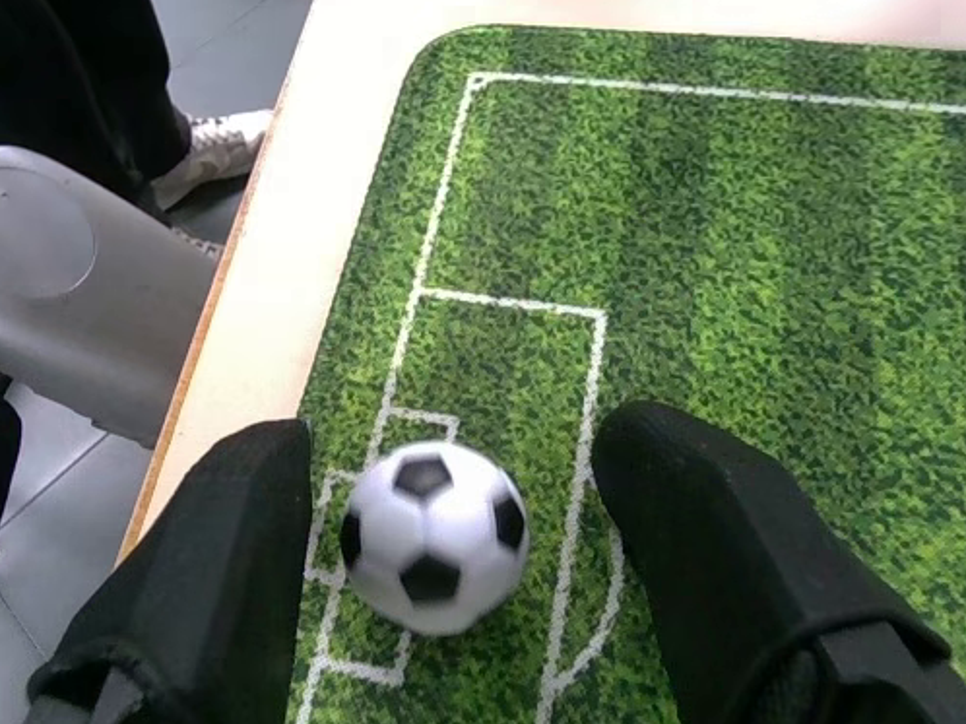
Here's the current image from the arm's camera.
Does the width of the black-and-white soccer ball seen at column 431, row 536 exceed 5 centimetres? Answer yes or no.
no
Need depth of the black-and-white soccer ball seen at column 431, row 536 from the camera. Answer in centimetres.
8.6 centimetres
